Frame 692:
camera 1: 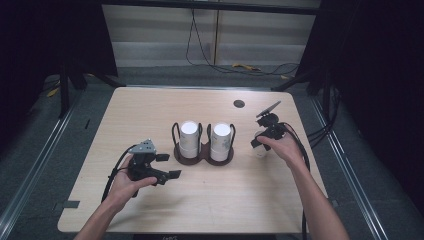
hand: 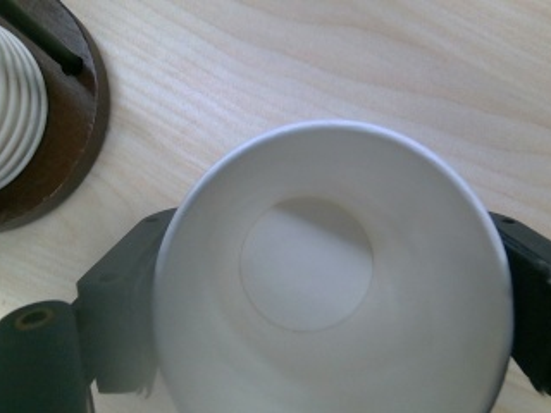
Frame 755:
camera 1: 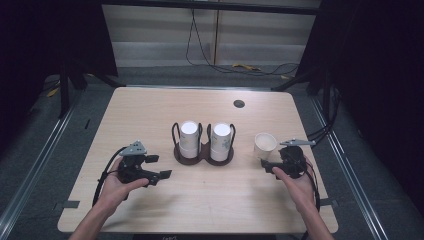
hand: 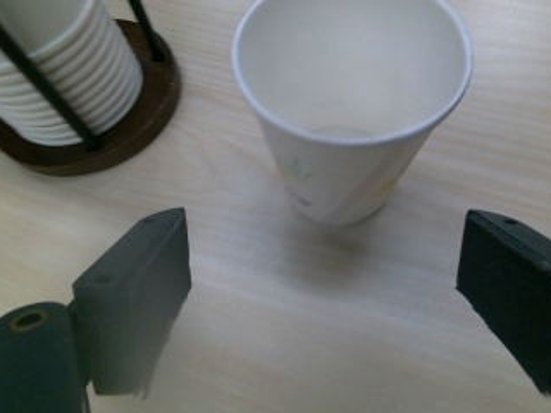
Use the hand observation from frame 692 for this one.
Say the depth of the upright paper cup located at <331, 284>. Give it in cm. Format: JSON {"answer_cm": 14.2}
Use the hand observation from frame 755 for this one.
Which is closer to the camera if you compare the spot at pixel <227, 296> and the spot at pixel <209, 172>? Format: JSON {"answer": "spot at pixel <227, 296>"}
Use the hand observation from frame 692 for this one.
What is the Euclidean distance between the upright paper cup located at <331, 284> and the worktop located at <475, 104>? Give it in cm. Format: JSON {"answer_cm": 9.7}
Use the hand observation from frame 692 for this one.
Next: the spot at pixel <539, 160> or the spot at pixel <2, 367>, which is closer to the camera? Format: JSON {"answer": "spot at pixel <2, 367>"}
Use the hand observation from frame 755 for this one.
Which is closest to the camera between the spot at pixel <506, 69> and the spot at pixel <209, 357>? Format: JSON {"answer": "spot at pixel <209, 357>"}
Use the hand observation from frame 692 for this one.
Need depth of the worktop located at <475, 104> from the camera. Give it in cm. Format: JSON {"answer_cm": 15.4}
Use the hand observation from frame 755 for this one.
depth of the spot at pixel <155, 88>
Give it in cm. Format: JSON {"answer_cm": 20.5}
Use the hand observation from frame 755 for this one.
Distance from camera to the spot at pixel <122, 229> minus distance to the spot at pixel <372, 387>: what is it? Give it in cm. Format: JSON {"answer_cm": 4.1}
